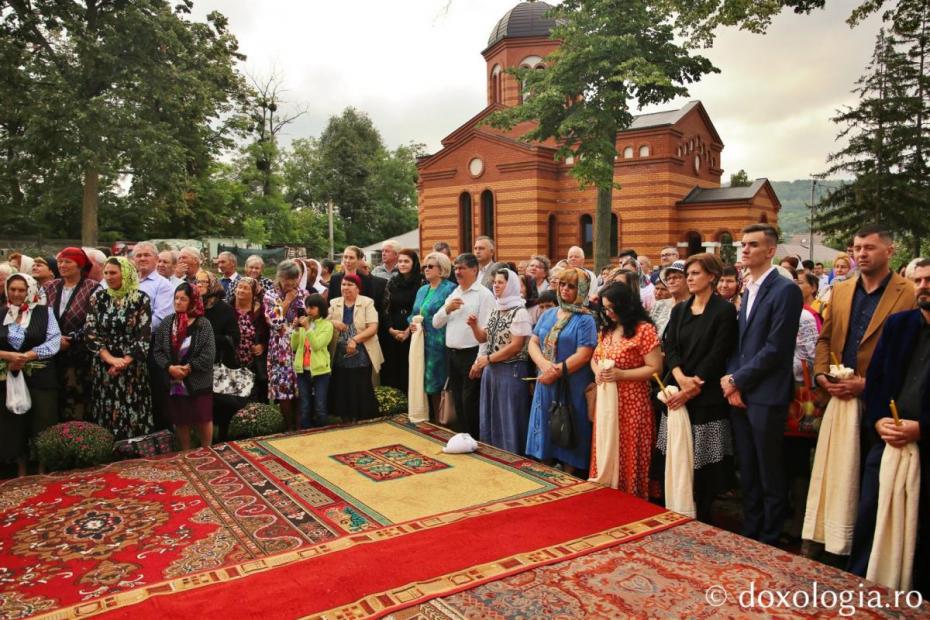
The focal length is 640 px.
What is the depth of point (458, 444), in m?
6.074
